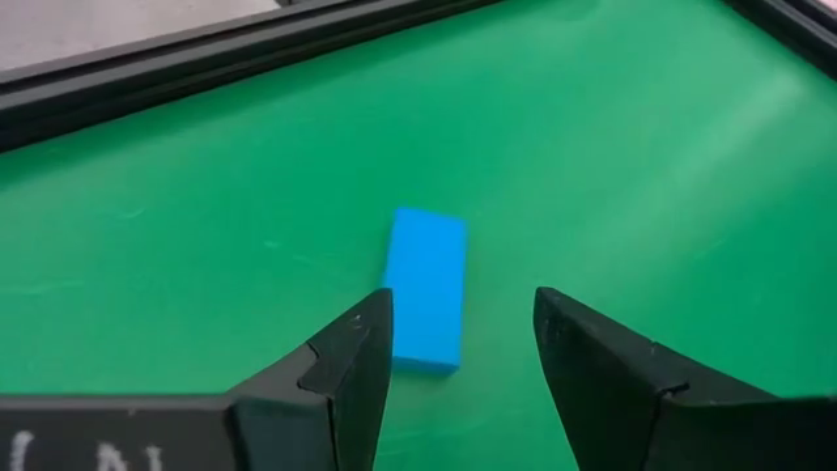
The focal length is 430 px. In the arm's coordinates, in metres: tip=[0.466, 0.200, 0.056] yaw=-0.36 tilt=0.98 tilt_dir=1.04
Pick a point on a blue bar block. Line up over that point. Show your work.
Blue bar block: pixel (428, 288)
Where the gripper would land: (425, 358)
Gap right in the picture ≈ 0.000 m
Gap up in the picture ≈ 0.025 m
Picture right, in the arm's axes = (cos(yaw), sin(yaw)) = (cos(-0.36), sin(-0.36)) = (0.936, -0.352)
Picture up, in the arm's axes = (-sin(yaw), cos(yaw)) = (0.352, 0.936)
Move = gap right × picture right + gap up × picture up = 0.000 × (0.936, -0.352) + 0.025 × (0.352, 0.936) = (0.009, 0.023) m
Goal = tip + move = (0.466, 0.200) + (0.009, 0.023) = (0.475, 0.223) m
Distance to move = √(0.009² + 0.023²) = 0.025 m
Lined up before moving (within 0.02 m)? 0.025 ≥ 0.02, so no
